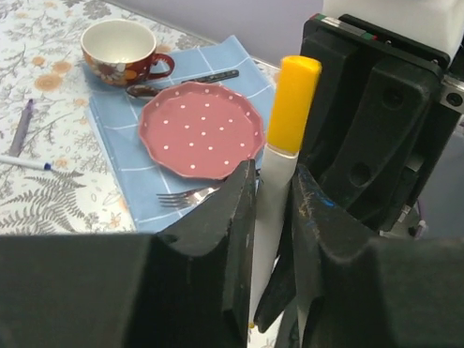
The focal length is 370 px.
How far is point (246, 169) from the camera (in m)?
0.13
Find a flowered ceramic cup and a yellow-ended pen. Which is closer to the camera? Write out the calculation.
Flowered ceramic cup: at (118, 47), depth ≈ 61.4 cm
Yellow-ended pen: at (299, 73), depth ≈ 11.3 cm
Depths: 11.3 < 61.4
Closer to the camera: yellow-ended pen
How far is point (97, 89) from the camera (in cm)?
60.3
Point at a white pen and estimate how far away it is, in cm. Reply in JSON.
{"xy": [16, 162], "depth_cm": 48.9}
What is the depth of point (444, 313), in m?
0.03
